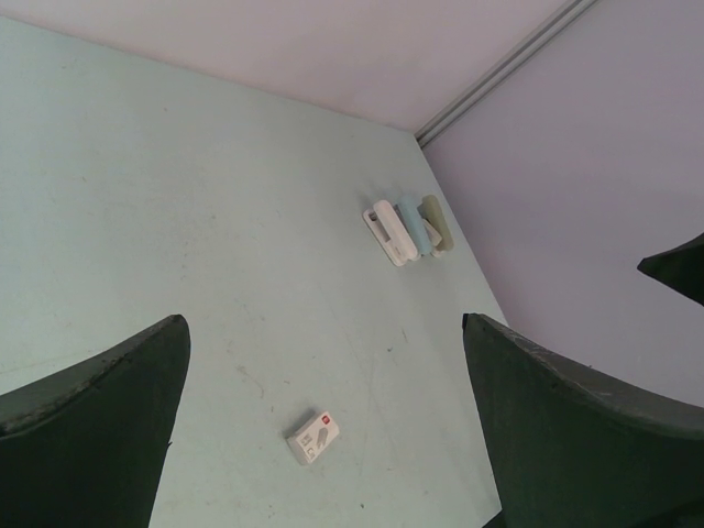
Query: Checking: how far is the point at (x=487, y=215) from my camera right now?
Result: Somewhere near 99.7 cm.
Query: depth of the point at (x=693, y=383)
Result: 78.0 cm, roughly.
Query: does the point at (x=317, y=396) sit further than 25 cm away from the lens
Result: yes
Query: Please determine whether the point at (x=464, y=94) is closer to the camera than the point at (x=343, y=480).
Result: no
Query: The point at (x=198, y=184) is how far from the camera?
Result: Looks like 57.0 cm.
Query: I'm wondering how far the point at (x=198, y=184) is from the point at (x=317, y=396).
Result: Best guess: 29.1 cm.
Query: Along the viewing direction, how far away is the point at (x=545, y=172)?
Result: 92.2 cm or so.
